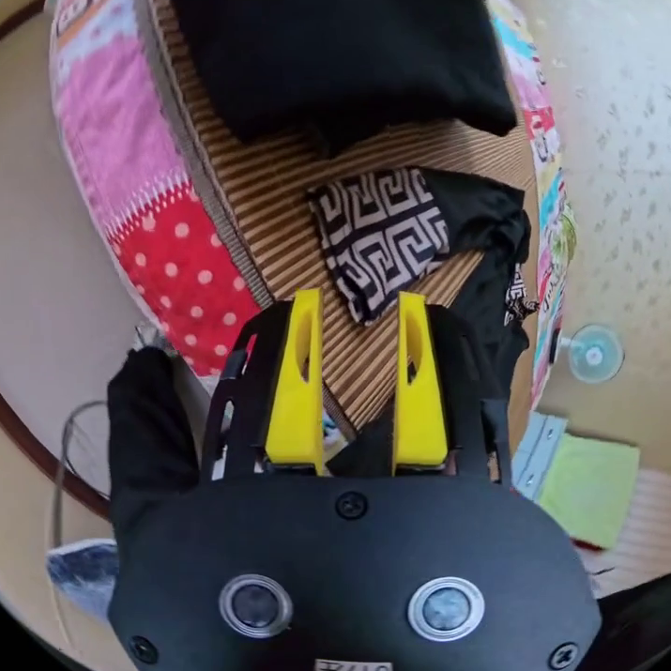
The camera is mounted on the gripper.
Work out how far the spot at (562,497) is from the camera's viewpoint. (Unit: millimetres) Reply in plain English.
The z-distance from the camera to the spot at (562,497) is 1434 mm.

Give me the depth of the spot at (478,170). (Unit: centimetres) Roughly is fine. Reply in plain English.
In this image, the depth of the spot at (478,170) is roughly 31 cm.

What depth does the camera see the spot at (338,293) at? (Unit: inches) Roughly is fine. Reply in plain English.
The spot at (338,293) is at a depth of 9 in.

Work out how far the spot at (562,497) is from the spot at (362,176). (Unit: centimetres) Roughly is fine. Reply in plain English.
Going straight from the spot at (562,497) to the spot at (362,176) covers 265 cm.

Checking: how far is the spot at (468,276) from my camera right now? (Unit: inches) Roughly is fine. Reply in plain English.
The estimated depth of the spot at (468,276) from the camera is 14 in.

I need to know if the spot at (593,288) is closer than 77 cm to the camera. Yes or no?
No

